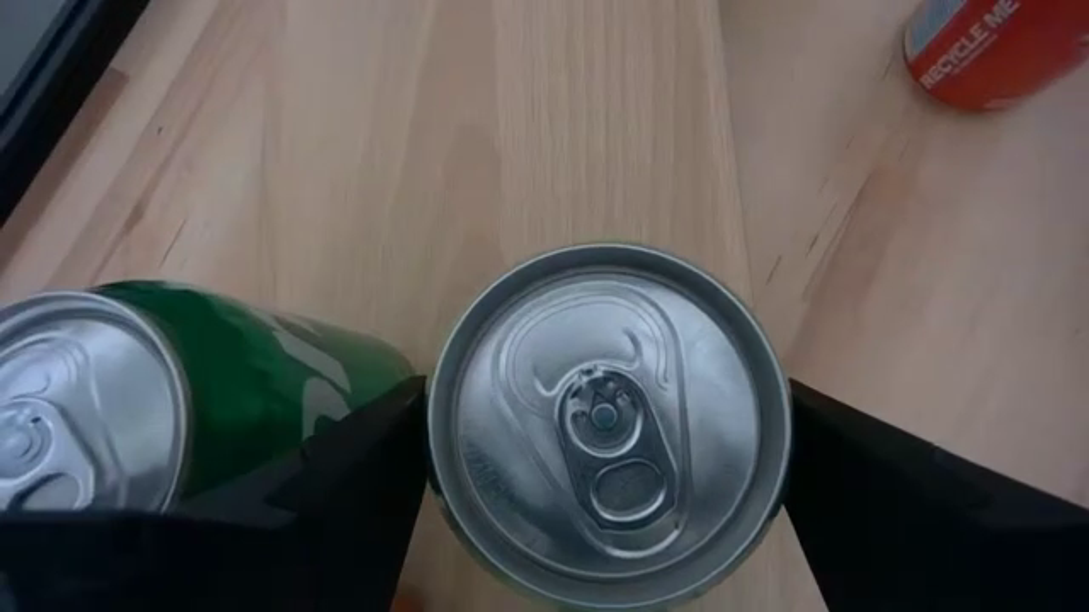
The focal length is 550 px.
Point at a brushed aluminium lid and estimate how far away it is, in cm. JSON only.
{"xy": [610, 407], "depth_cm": 8.8}
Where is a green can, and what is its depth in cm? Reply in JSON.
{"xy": [172, 383], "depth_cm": 9.8}
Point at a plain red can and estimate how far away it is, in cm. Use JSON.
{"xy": [989, 48], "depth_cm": 21.3}
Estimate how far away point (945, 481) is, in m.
0.066
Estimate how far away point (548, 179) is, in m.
0.230
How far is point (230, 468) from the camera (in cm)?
9.9
